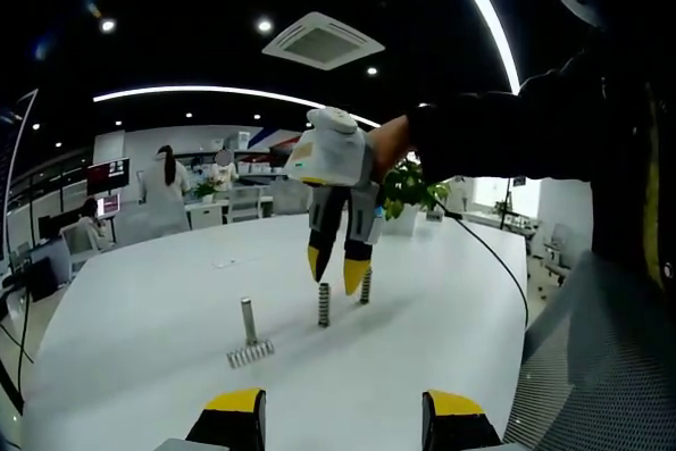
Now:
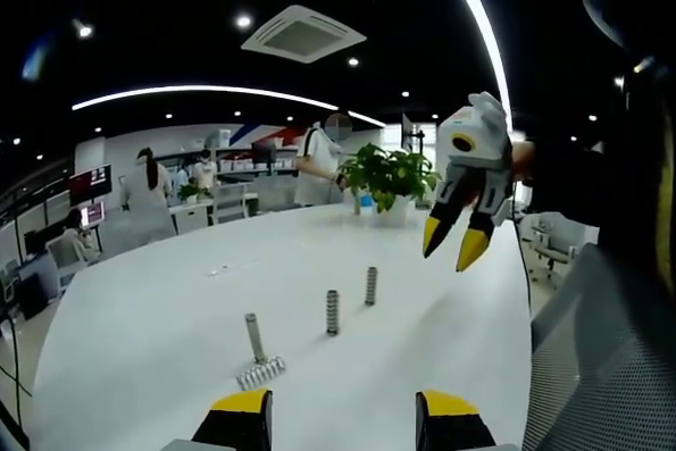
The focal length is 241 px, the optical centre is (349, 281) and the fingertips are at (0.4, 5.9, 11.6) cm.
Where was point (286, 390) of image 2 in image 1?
[277, 376]
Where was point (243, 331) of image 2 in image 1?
[239, 314]
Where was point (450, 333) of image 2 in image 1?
[446, 333]
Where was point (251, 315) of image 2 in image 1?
[246, 297]
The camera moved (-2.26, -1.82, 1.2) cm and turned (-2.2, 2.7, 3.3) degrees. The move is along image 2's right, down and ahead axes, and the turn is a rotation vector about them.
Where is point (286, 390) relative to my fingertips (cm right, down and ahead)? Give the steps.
Match in image 1: (277, 376)
Lens distortion: too large to triangulate
Depth ~ 20.8 cm
Right of the camera ~ -6.0 cm
Down from the camera ~ 10.4 cm
Offset = (right, down, depth) - fingertips = (-6.0, 10.4, 20.8) - (0.4, 5.9, 11.6) = (-6.4, 4.5, 9.2) cm
Would closing now pinch that exact spot? no
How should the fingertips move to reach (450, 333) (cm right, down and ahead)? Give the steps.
Match in image 1: (446, 333)
Lens distortion: too large to triangulate
Depth ~ 29.3 cm
Right of the camera ~ 13.4 cm
Down from the camera ~ 6.8 cm
Offset = (right, down, depth) - fingertips = (13.4, 6.8, 29.3) - (0.4, 5.9, 11.6) = (13.0, 0.9, 17.7) cm
Would closing now pinch that exact spot? no
